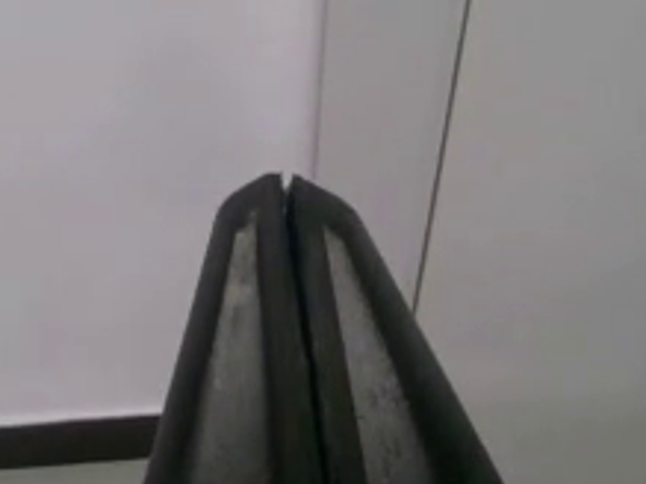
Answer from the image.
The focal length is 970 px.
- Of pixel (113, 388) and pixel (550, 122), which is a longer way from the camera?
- Pixel (113, 388).
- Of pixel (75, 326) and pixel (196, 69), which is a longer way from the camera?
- Pixel (75, 326).
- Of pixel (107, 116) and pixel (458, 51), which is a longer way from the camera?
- Pixel (107, 116).
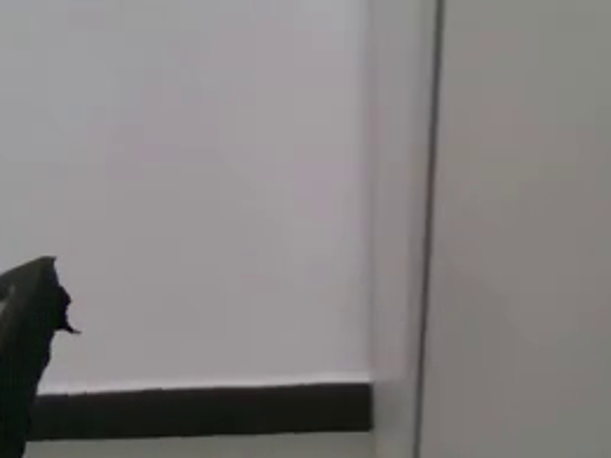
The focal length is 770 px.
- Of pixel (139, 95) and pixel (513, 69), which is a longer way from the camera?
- Pixel (139, 95).
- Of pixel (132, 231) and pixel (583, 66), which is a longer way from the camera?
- Pixel (132, 231).
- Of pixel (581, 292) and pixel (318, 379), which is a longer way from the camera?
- Pixel (318, 379).
